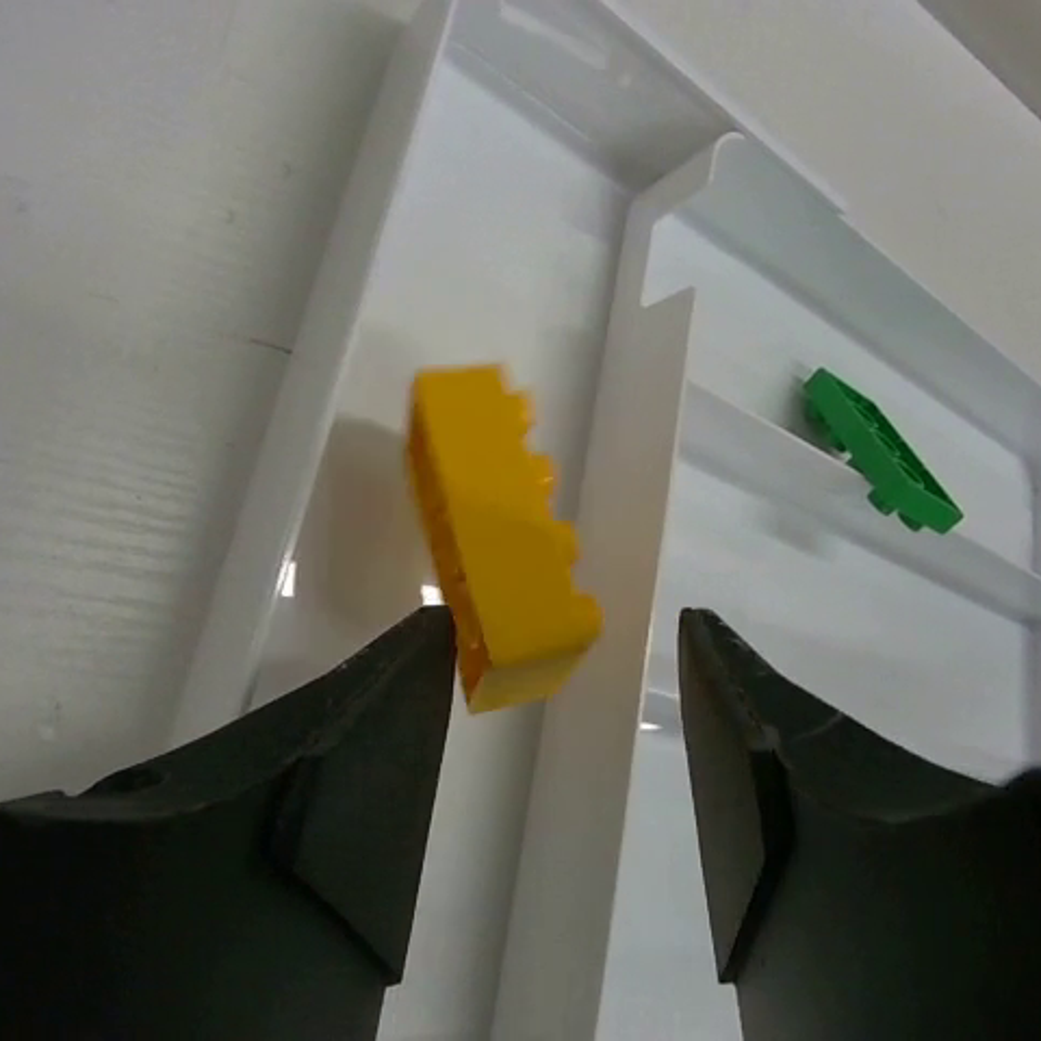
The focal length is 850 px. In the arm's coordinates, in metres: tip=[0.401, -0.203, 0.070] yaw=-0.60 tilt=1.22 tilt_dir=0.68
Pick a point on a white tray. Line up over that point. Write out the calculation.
White tray: pixel (545, 168)
Where the gripper would land: (576, 624)
Error right in the picture ≈ 0.029 m, after correcting for the viewing angle (in raw pixels, the point is left of the landing spot)
Error up in the picture ≈ 0.140 m
Picture right, in the arm's axes = (cos(yaw), sin(yaw)) = (cos(-0.60), sin(-0.60)) = (0.825, -0.565)
Picture up, in the arm's axes = (-sin(yaw), cos(yaw)) = (0.565, 0.825)
Move = error right · picture right + error up · picture up = 0.029 · (0.825, -0.565) + 0.140 · (0.565, 0.825) = (0.103, 0.099) m
New position = tip + move = (0.401, -0.203) + (0.103, 0.099) = (0.504, -0.104) m
Distance to move = √(0.103² + 0.099²) = 0.143 m
Lined up to begin with (within 0.02 m)? 0.143 ≥ 0.02, so no
